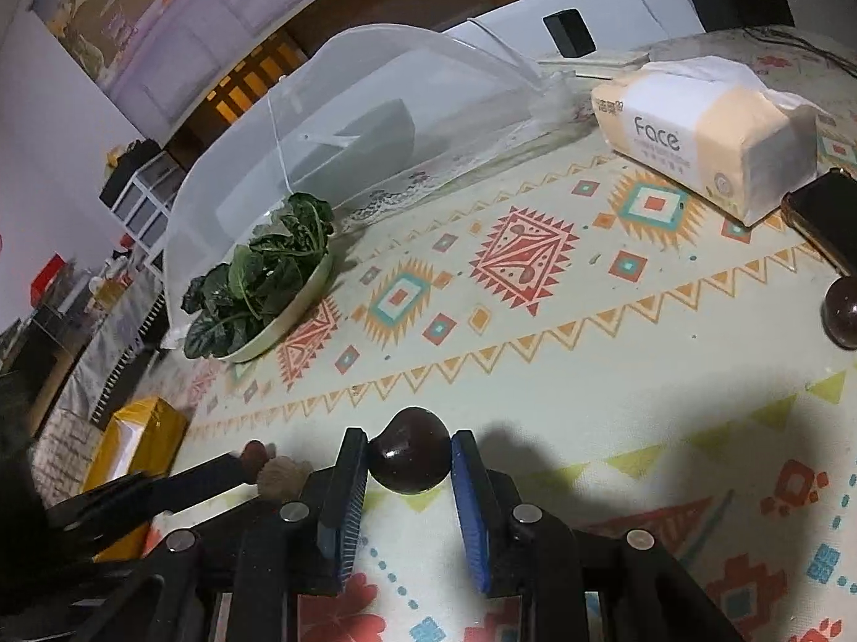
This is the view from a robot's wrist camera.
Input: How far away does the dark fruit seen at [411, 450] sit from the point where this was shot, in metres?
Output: About 0.113 m.
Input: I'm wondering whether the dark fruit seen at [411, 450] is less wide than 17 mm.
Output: No
